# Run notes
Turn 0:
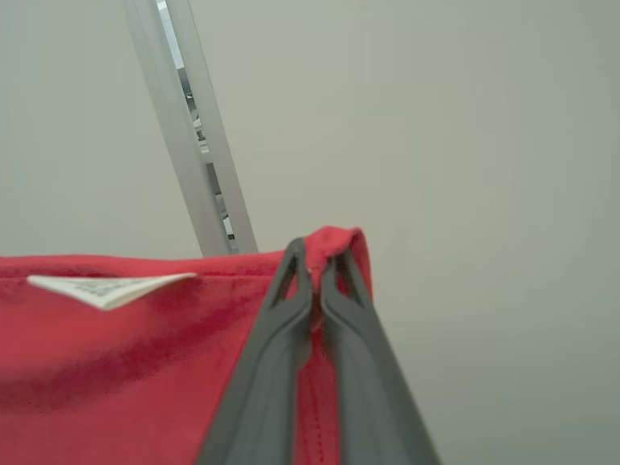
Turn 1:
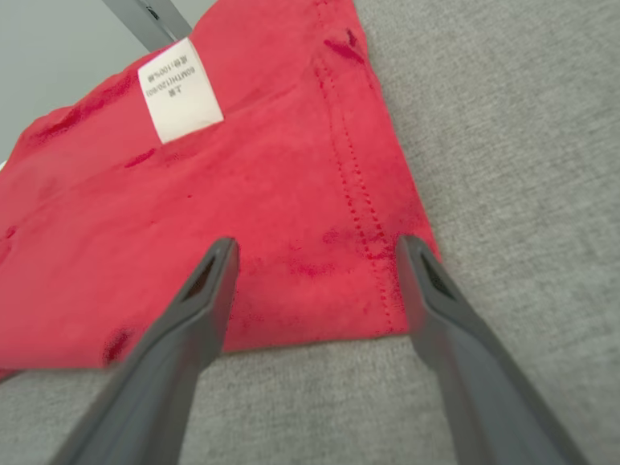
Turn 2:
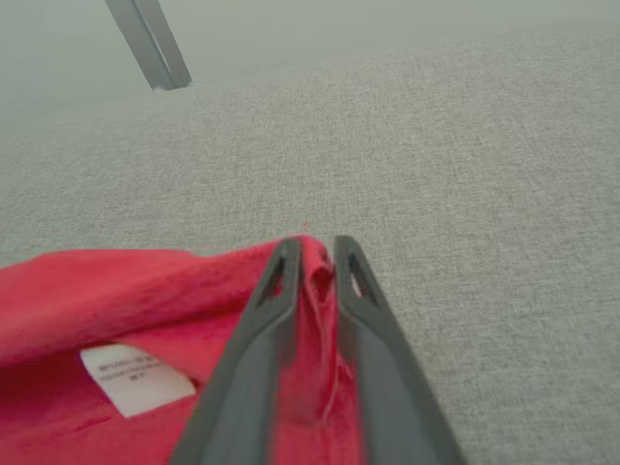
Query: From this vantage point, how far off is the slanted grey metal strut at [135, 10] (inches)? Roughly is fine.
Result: ~23 inches
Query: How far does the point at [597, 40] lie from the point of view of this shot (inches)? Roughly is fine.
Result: ~11 inches
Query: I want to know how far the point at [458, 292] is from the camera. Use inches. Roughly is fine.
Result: ~7 inches
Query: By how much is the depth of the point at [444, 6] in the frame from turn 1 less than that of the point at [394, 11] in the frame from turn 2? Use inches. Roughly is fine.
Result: 17 inches
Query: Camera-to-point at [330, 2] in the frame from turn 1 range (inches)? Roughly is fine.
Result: ~7 inches
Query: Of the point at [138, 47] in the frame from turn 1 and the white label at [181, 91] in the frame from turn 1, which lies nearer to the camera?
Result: the white label at [181, 91] in the frame from turn 1
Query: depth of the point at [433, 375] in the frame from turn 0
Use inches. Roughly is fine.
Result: ~21 inches
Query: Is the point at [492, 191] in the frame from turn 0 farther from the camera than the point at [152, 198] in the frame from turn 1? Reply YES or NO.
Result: YES
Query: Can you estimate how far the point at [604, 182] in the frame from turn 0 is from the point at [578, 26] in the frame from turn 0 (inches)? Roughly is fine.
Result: ~6 inches
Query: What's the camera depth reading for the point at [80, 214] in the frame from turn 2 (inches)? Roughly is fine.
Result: ~9 inches
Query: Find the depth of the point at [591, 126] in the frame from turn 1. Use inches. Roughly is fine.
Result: ~4 inches
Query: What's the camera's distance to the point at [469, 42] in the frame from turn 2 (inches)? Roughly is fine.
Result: ~12 inches
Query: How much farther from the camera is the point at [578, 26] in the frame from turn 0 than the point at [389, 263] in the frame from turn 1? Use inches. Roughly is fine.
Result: 11 inches
